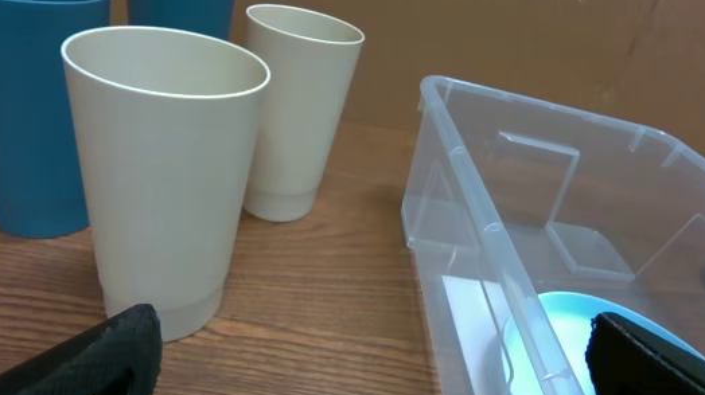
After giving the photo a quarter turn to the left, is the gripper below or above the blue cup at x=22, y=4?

above

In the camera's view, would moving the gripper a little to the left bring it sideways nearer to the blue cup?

yes

